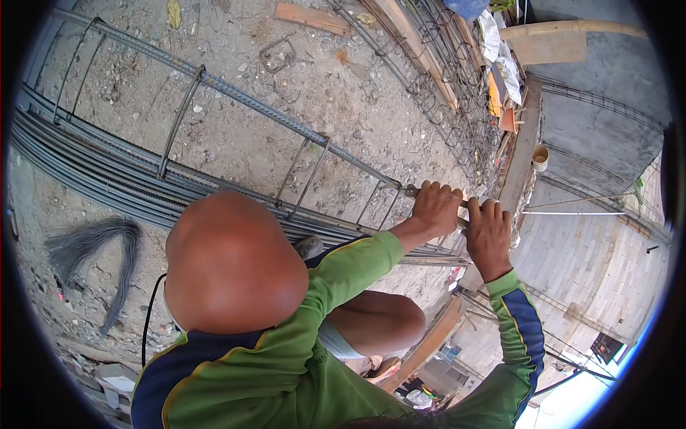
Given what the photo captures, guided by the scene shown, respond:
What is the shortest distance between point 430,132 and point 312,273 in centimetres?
94.8

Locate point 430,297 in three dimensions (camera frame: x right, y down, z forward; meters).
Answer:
(0.802, 1.077, 1.693)

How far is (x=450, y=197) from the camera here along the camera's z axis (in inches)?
14.97

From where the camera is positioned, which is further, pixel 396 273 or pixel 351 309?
pixel 396 273

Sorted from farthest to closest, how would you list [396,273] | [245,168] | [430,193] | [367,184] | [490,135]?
[490,135] > [396,273] > [367,184] > [245,168] > [430,193]

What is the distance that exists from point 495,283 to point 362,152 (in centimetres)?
59.4

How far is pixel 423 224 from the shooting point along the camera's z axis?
371 mm

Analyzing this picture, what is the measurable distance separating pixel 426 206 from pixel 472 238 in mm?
111

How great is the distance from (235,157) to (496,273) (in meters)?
0.595

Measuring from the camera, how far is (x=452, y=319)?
185.0cm

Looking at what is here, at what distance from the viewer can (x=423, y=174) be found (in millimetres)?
1037

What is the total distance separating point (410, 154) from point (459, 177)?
60.1 cm

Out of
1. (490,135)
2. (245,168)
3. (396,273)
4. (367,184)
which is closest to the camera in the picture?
(245,168)

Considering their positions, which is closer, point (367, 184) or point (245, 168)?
point (245, 168)

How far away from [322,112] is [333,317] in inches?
21.50

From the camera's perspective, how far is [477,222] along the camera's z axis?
33.9cm

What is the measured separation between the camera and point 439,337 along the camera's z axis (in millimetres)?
1852

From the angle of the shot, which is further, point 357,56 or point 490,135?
point 490,135

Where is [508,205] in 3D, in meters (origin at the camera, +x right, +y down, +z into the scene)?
(1.790, 0.271, 1.873)

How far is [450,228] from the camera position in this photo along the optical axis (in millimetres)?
382

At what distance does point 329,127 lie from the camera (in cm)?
65.4

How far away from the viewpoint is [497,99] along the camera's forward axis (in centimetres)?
121.9

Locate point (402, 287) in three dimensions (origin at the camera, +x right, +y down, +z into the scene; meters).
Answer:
(0.374, 0.671, 1.232)
